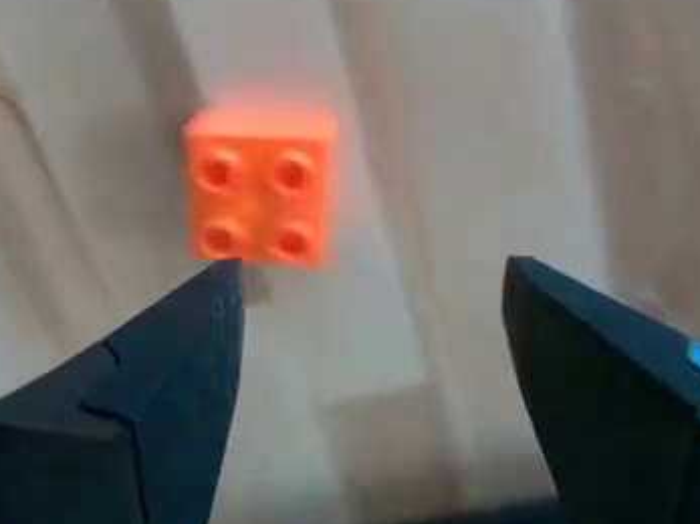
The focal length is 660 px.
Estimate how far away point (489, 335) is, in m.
0.186
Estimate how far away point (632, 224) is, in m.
0.173
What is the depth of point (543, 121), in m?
0.163
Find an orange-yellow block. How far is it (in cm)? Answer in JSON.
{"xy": [263, 186], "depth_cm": 14.8}
